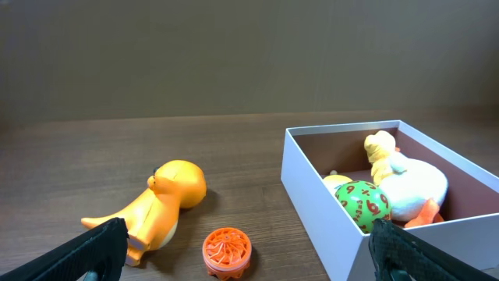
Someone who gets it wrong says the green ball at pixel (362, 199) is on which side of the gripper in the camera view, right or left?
left
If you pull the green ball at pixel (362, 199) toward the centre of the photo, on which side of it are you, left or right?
left
